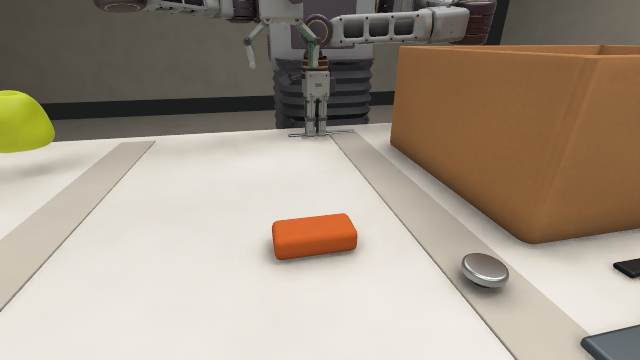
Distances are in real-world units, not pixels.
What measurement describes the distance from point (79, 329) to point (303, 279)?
0.675 ft

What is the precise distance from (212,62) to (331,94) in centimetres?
535.9

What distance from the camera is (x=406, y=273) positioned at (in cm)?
33.3

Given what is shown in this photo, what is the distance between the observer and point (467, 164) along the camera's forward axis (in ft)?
1.524

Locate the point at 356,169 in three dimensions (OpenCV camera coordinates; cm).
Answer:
(7.2, -2.1, 59.8)

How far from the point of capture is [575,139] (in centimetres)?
31.7

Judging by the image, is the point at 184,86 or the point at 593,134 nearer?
the point at 593,134

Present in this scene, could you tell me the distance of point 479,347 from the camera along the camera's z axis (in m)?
0.253

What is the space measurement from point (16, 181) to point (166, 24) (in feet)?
18.689

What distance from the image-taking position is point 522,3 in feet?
16.598

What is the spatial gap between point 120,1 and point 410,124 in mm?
669

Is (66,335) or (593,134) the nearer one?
(66,335)

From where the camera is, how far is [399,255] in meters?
0.360

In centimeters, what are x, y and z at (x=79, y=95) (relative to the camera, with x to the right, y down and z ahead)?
(-423.2, -148.7, 531.0)

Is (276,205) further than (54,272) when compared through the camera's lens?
Yes

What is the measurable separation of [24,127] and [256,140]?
427 millimetres

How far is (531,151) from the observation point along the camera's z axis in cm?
35.3

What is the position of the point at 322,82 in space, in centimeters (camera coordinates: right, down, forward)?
(0.6, -23.1, 71.6)

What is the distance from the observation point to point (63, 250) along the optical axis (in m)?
0.369

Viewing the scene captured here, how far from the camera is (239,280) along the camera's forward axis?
12.72 inches

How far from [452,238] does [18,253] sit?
52.9cm

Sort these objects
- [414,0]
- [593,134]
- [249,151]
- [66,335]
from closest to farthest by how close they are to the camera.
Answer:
[66,335]
[593,134]
[249,151]
[414,0]

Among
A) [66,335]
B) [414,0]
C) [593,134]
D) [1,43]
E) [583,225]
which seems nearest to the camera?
[66,335]
